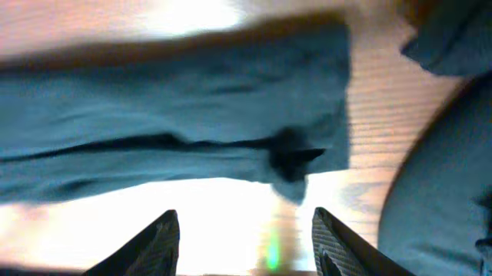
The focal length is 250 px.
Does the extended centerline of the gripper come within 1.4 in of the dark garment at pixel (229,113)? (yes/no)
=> Yes.
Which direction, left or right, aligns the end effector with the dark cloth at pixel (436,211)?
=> Horizontally, the dark cloth at pixel (436,211) is offset from the gripper to the right.
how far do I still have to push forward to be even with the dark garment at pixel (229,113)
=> Depth-wise, along the approach, the dark garment at pixel (229,113) lies in front of the fingers by 7.5 cm.
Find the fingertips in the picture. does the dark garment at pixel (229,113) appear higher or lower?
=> In the picture, the dark garment at pixel (229,113) appears higher than the fingertips.
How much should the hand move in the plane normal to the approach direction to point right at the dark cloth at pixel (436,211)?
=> The sideways and vertical offset from the gripper's axis to the dark cloth at pixel (436,211) is 15.0 cm to the right and 6.2 cm down.
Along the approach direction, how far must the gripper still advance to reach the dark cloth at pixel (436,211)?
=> The dark cloth at pixel (436,211) lies ahead of the gripper tips, along the gripper axis, by 8.1 cm.
